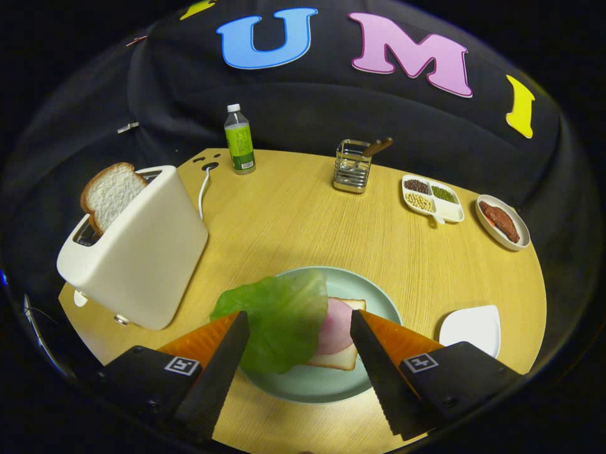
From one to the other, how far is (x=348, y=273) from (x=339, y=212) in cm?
18.2

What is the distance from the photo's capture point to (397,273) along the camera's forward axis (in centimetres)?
30.0

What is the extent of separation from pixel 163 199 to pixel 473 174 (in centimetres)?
84.5

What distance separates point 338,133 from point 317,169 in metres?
0.17

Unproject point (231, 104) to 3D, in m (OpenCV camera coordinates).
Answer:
(-0.249, -0.498, 0.574)

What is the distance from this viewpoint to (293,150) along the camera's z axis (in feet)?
2.19

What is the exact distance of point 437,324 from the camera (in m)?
0.23

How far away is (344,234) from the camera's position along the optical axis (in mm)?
366

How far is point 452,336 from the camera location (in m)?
0.20

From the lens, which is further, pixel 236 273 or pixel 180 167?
pixel 180 167

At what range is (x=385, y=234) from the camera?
0.37 m

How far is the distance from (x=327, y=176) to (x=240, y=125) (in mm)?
269

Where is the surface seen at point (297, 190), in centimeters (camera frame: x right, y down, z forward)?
(-1.2, -9.6, 47.2)

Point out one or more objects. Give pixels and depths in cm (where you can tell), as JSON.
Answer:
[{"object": "ham", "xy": [336, 328], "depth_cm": 21.4}, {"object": "empty tray", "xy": [474, 328]}, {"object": "toaster", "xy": [135, 252], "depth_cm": 17.3}, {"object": "plate", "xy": [303, 384], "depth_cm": 17.2}, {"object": "toast", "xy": [110, 192]}, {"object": "greens", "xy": [277, 318]}]

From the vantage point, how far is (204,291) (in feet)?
0.90

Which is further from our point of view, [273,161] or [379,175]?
[273,161]

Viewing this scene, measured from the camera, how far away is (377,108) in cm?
48.3

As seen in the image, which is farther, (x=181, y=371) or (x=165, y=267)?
(x=165, y=267)
